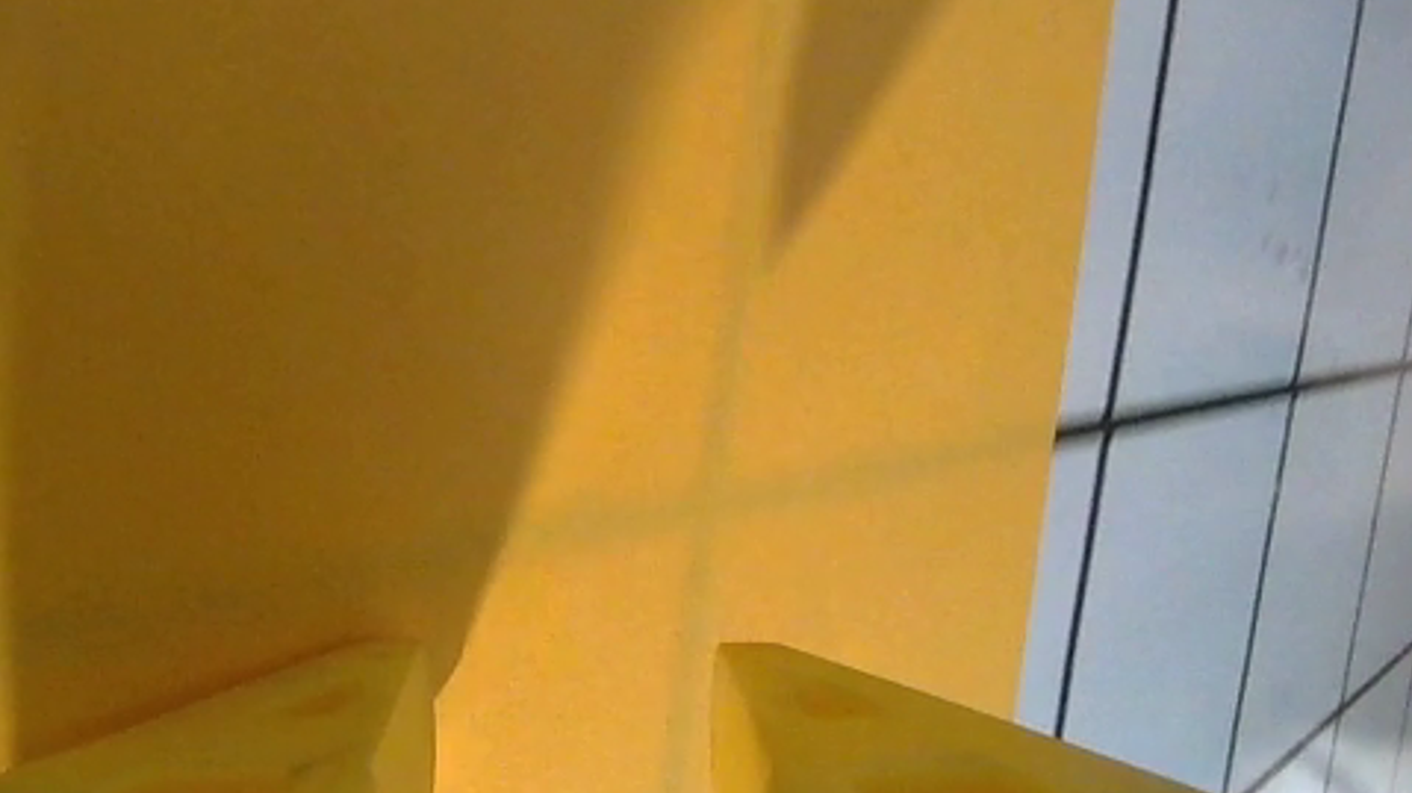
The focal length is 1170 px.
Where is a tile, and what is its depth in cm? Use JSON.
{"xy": [1342, 425], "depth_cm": 28.5}
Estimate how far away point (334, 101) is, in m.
0.083
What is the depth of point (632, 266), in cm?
10.6
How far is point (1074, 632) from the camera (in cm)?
18.9
